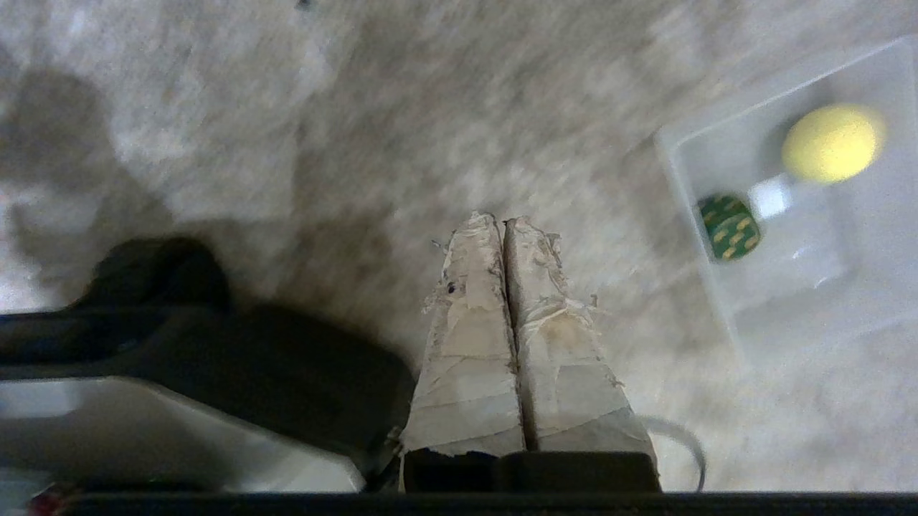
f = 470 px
(1) Is the green die located at (729, 228) more than 100 millimetres in width?
A. No B. Yes
Solution: A
(2) how long is the green die located at (729, 228)
A. 14 millimetres B. 24 millimetres C. 64 millimetres D. 39 millimetres
Solution: C
(3) What's the distance from my viewpoint to the tennis ball located at (831, 144)?
A. 387 millimetres B. 663 millimetres C. 1136 millimetres
Solution: A
(4) What is the distance between the green die located at (729, 228) and the tennis ball located at (831, 144), measured point to point?
A. 174 millimetres B. 101 millimetres
Solution: B
